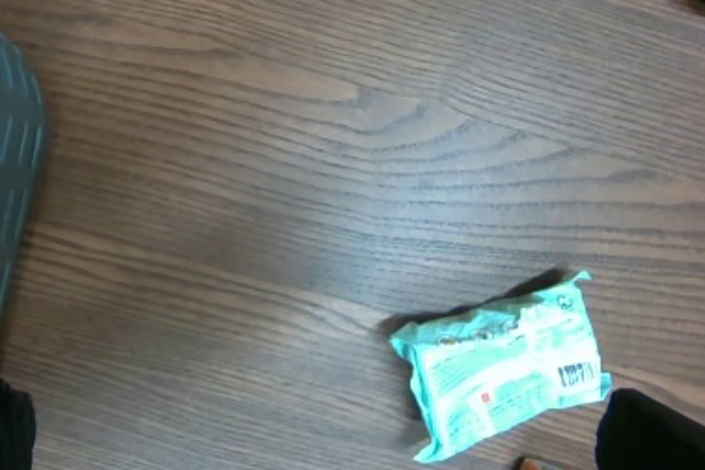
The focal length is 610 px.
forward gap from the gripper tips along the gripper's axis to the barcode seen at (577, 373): 19.4 cm
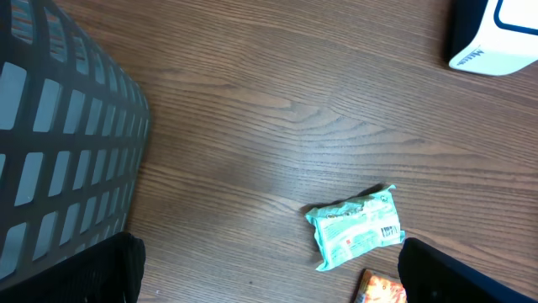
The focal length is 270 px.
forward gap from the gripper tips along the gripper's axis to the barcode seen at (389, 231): 19.4 cm
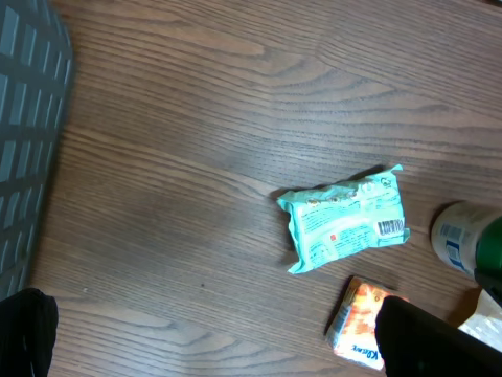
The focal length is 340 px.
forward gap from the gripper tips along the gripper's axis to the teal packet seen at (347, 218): 19.8 cm
